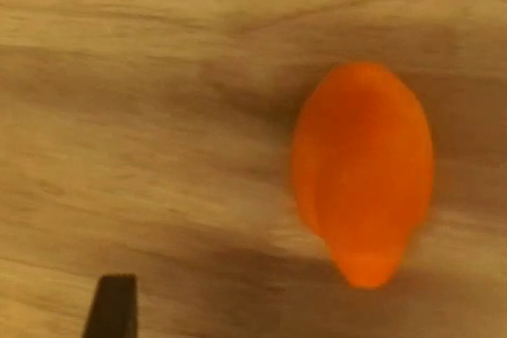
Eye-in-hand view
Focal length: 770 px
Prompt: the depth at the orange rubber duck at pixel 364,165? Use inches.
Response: ~7.0 in.

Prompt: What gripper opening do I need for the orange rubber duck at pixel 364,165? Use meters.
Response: ~0.034 m.

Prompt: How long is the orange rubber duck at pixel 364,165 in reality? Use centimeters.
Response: ~5.6 cm.

